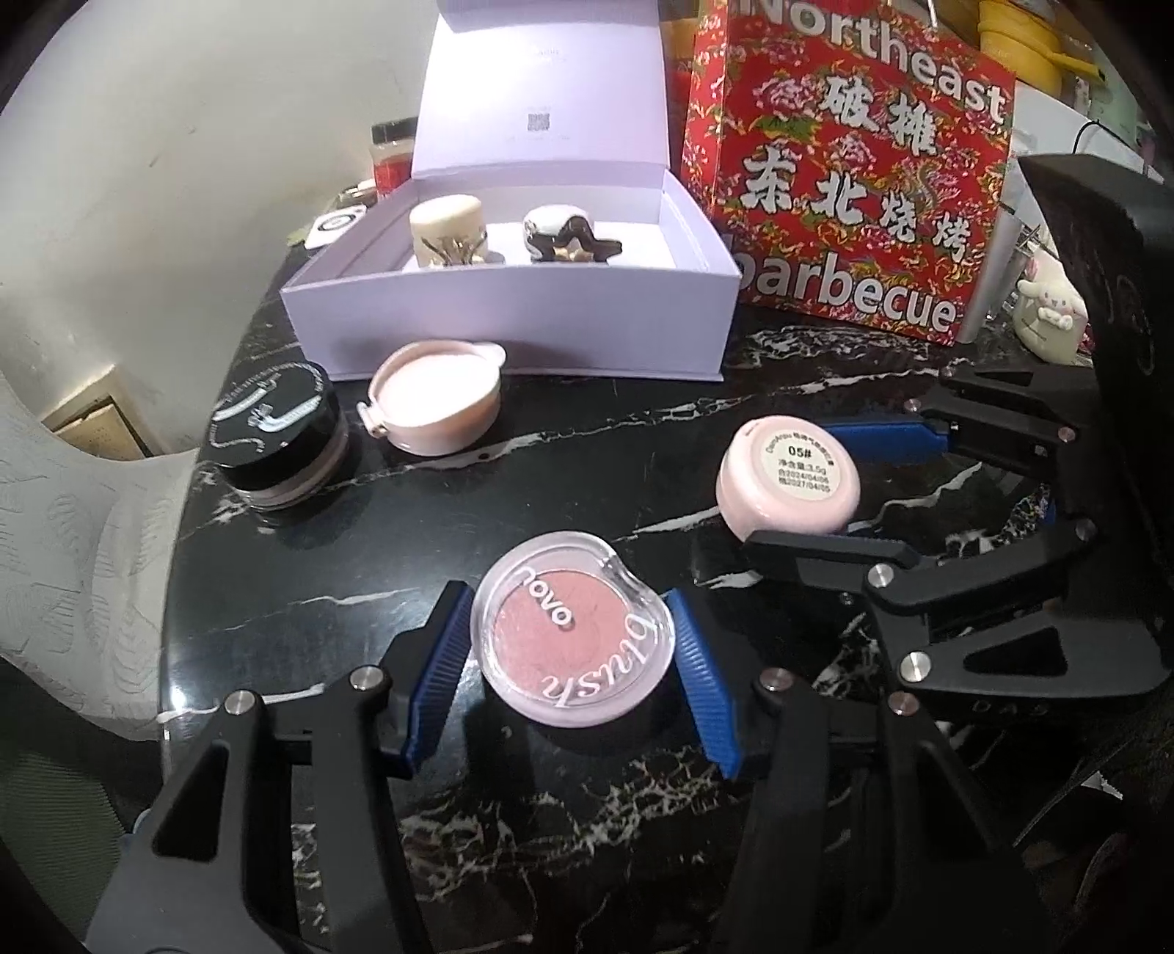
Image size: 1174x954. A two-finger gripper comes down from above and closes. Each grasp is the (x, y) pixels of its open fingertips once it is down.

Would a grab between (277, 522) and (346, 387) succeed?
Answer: Yes

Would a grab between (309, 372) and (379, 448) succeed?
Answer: No

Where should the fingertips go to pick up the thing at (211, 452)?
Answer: [[216, 501], [360, 396]]

